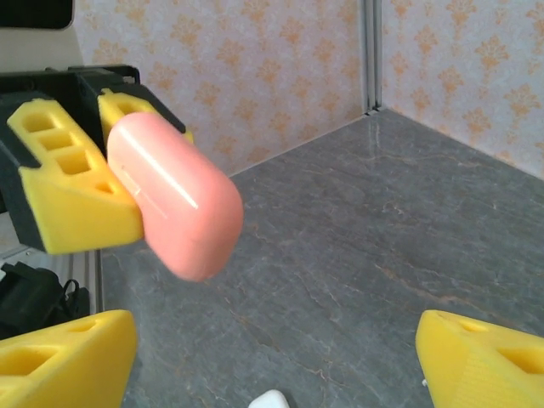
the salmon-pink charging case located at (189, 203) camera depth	97 millimetres.
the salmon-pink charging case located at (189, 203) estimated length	59 millimetres.
